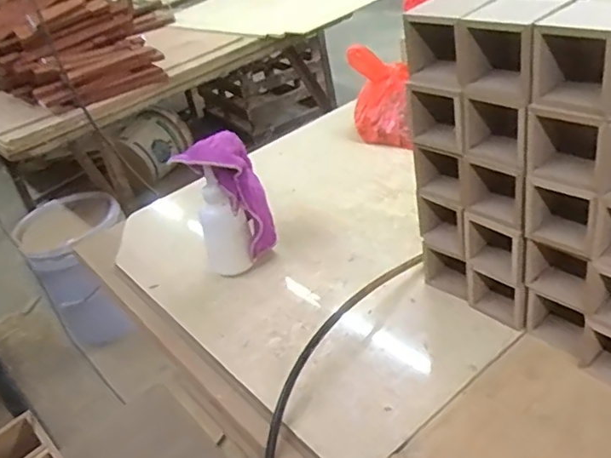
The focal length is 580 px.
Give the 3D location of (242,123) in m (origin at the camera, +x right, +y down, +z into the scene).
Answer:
(-0.298, -0.497, 2.718)

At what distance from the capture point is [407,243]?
28.56 inches

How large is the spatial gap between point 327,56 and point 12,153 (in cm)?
123.1

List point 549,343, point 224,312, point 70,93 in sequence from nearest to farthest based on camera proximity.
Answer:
1. point 549,343
2. point 224,312
3. point 70,93

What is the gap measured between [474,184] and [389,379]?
0.662 feet

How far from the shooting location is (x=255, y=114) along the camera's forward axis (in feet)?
8.558

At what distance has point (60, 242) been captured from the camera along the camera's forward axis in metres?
1.503

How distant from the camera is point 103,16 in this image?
157.2 cm

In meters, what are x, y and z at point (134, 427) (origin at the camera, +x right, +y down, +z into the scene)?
(-0.272, 0.316, 0.911)

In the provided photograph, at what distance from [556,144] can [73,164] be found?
7.529ft

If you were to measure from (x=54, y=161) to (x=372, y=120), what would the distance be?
2170 mm

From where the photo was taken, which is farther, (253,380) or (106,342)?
(106,342)

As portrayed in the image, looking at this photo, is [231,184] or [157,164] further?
[157,164]

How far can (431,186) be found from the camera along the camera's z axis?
1.952 ft

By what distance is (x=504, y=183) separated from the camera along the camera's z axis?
1.761 feet

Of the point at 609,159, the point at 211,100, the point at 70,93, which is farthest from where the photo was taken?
the point at 211,100

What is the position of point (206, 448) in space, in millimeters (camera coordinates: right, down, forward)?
(-145, 323, 846)

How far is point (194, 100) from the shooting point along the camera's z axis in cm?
268.9

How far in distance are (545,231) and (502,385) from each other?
0.473 feet

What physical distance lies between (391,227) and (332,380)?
0.260 meters

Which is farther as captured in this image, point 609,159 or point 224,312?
point 224,312

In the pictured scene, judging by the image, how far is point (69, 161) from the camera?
8.189 feet

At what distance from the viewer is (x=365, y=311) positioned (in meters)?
0.635
